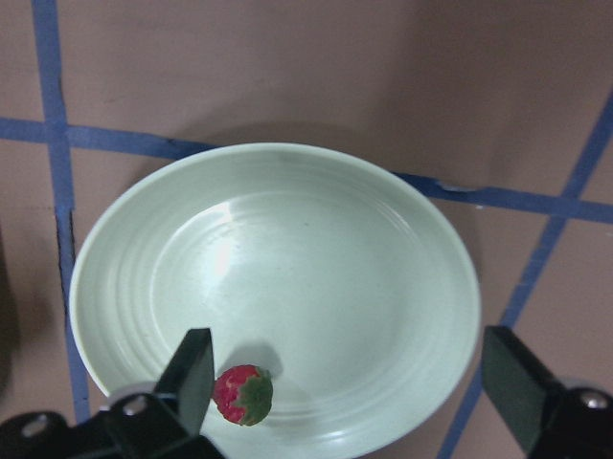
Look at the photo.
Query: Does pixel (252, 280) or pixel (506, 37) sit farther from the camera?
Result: pixel (252, 280)
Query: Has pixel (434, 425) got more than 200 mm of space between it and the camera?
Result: yes
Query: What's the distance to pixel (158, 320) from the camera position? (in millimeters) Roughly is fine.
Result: 236 mm
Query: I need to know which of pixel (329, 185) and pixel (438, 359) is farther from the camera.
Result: pixel (438, 359)
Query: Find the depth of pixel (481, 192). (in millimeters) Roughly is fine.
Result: 208 mm
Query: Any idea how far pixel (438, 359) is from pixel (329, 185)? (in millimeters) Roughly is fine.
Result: 114 mm
